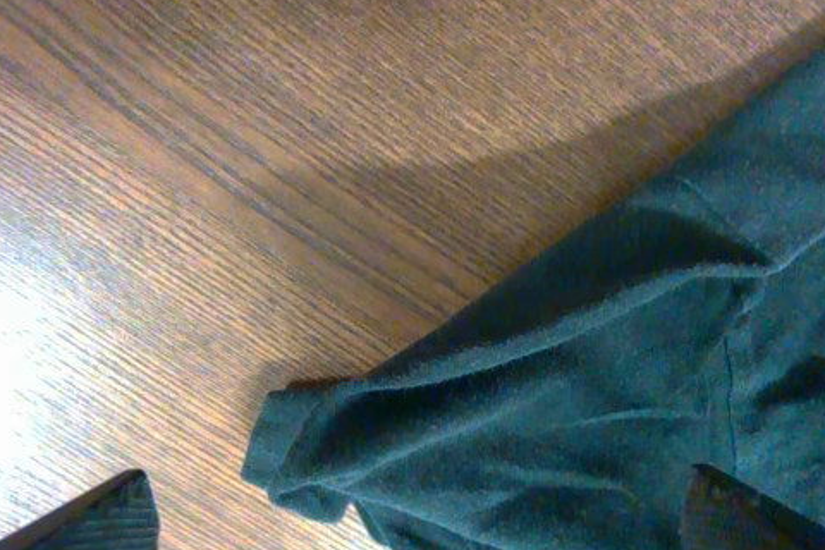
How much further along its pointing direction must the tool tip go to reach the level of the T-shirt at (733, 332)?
8.6 centimeters
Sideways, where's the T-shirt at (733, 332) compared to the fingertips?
10.1 centimeters to the right
